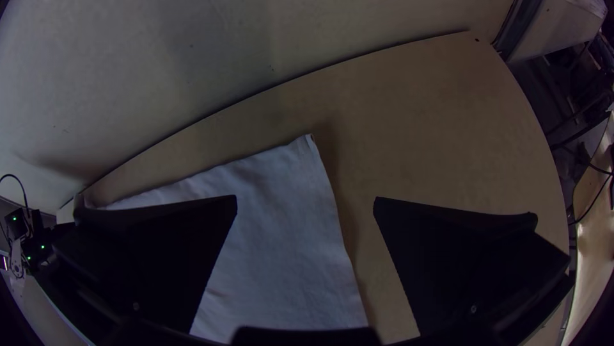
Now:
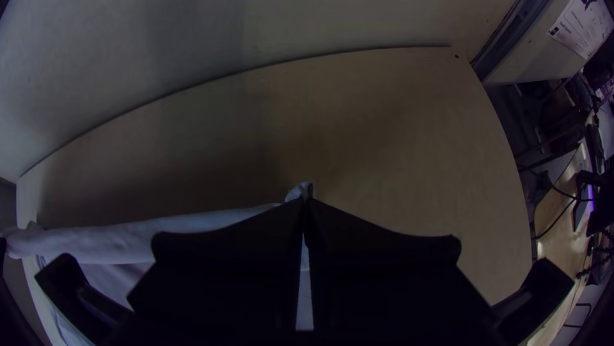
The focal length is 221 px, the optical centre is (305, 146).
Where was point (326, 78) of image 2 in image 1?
[346, 85]
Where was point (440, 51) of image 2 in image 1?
[459, 37]
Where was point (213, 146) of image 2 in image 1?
[243, 167]
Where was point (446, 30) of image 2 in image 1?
[461, 13]
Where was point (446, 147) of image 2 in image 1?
[475, 142]
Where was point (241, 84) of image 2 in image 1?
[263, 103]
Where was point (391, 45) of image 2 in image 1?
[408, 39]
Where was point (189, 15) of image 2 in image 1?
[199, 45]
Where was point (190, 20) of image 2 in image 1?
[201, 50]
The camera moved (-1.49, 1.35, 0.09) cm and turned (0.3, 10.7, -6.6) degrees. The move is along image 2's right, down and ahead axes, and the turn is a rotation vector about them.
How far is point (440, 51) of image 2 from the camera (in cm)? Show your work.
Same point in image 1: (459, 37)
Lens distortion: too large to triangulate
Depth by eye ≈ 25.6 cm
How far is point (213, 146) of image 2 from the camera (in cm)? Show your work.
Same point in image 1: (243, 167)
Lens distortion: too large to triangulate
Depth by eye ≈ 20.6 cm
